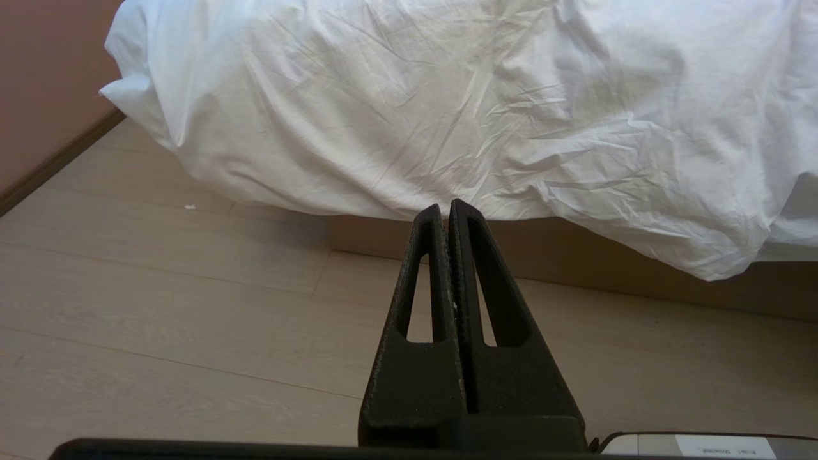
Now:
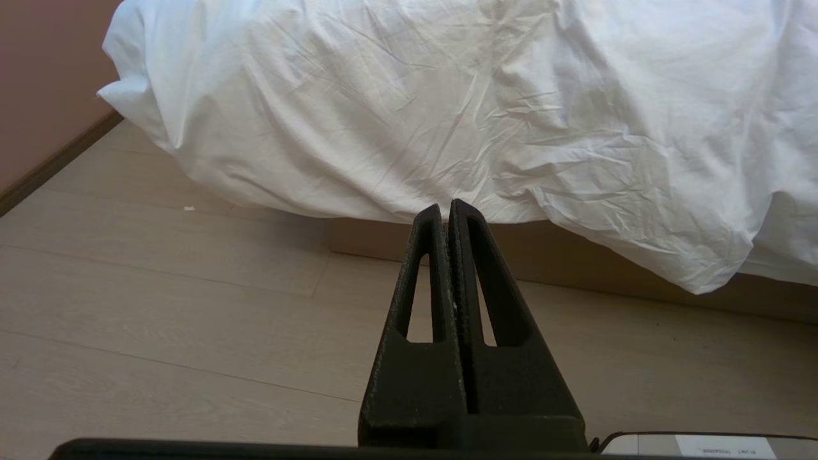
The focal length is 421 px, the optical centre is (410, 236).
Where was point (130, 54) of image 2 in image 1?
[132, 53]
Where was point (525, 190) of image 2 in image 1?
[528, 187]
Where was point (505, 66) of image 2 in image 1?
[506, 62]
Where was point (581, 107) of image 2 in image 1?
[584, 98]
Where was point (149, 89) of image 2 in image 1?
[152, 87]
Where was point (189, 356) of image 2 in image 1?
[191, 353]
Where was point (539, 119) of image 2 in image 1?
[542, 113]
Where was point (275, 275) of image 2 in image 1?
[276, 273]
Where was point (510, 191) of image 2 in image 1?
[512, 188]
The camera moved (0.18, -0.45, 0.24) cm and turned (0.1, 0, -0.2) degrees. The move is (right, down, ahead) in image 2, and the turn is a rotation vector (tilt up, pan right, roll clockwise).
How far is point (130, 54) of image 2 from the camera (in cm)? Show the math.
Match in image 1: (132, 53)
Lens distortion: small
With the camera's turn undone = (132, 53) rotated by (-0.1, 0, 0.2) degrees = (133, 53)
Shift in x = 133 − 130 = 3 px, too small to triangulate
Depth ≈ 63.3 cm
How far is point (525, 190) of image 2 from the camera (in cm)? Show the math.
Match in image 1: (528, 187)
Lens distortion: small
With the camera's turn undone = (528, 187) rotated by (-0.1, 0, 0.2) degrees = (528, 188)
Shift in x = 528 − 525 = 3 px, too small to triangulate
Depth ≈ 59.5 cm
